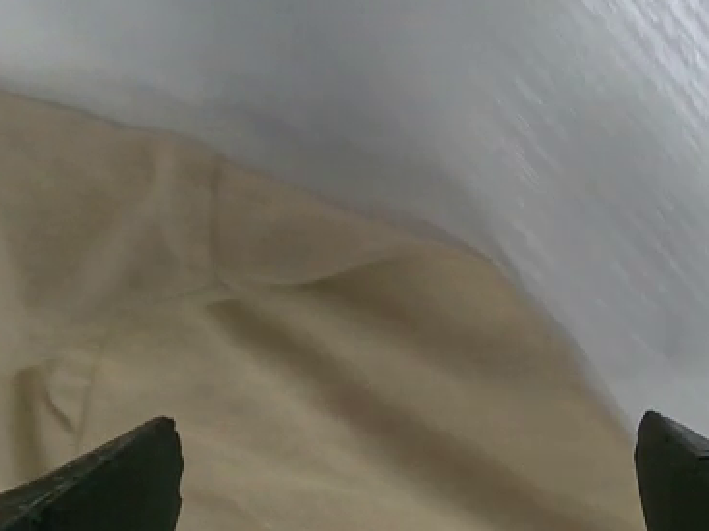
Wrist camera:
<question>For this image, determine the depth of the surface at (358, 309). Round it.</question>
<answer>16 centimeters</answer>
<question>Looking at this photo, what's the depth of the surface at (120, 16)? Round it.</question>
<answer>15 centimeters</answer>
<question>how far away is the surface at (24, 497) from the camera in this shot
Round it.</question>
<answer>10 centimeters</answer>
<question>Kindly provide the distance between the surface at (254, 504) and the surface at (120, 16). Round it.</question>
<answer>11 centimeters</answer>
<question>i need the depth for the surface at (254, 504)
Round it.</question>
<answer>18 centimeters</answer>
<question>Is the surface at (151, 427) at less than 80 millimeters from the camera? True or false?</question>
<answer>false</answer>
